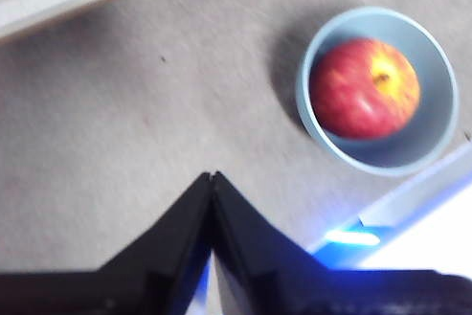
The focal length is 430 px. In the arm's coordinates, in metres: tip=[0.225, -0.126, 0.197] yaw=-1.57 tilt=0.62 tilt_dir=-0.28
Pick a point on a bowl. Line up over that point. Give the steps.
Bowl: pixel (435, 116)
Going straight down, the gripper lands at: (160, 195)
Gap right in the image ~ 0.197 m
Gap up in the image ~ 0.056 m
Image right, in the arm's axes = (cos(yaw), sin(yaw)) = (cos(-1.57), sin(-1.57)) = (0.001, -1.000)
Image up, in the arm's axes = (-sin(yaw), cos(yaw)) = (1.000, 0.001)
Move = gap right * image right + gap up * image up = 0.197 * (0.001, -1.000) + 0.056 * (1.000, 0.001) = (0.056, -0.197) m
Target = tip + move = (0.225, -0.126) + (0.056, -0.197) = (0.281, -0.323) m
Length of the move = sqrt(0.056**2 + (-0.197)**2) = 0.205 m
Lined up already (within 0.02 m)? 0.205 >= 0.02, so no
